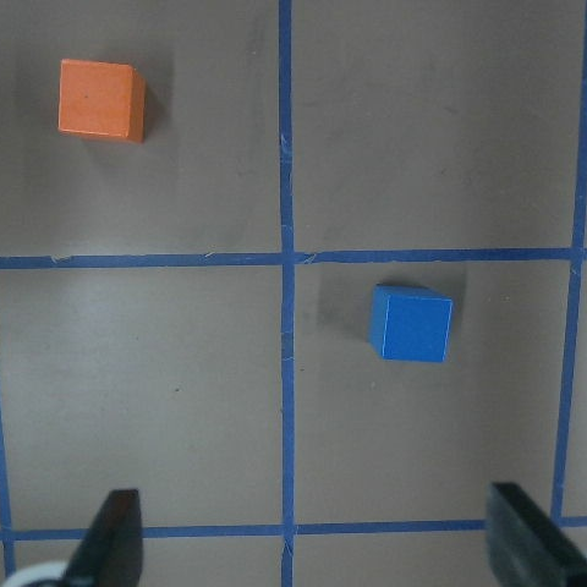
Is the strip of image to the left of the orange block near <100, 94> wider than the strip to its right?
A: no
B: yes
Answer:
A
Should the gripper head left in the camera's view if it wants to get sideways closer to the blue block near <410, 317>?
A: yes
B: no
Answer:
B
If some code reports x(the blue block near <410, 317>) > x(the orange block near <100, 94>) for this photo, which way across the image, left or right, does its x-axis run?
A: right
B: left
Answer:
A
